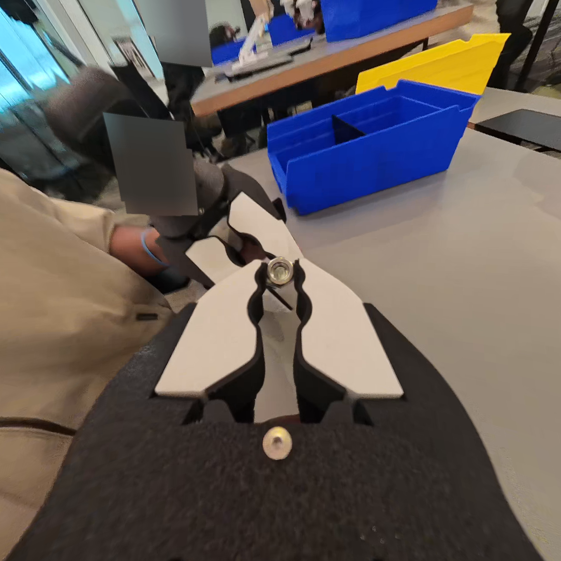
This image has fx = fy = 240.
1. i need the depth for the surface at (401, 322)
24.7 cm
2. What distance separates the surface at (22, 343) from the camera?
22.0 cm
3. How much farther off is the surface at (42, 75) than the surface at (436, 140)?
277.0 cm
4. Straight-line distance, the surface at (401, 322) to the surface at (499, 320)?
8.5 cm
